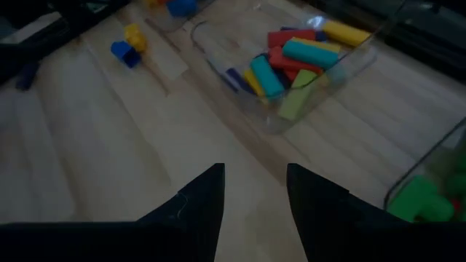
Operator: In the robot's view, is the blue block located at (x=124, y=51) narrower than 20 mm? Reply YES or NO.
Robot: NO
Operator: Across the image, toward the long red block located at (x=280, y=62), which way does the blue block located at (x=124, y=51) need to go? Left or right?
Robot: right
